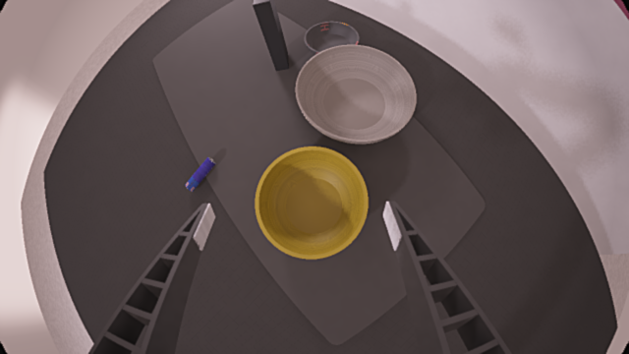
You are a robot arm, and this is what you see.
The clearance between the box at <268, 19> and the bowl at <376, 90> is 4.3 cm.
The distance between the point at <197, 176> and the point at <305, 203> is 14.6 cm.
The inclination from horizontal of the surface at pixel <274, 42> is 90 degrees.
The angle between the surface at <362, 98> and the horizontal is 0 degrees.
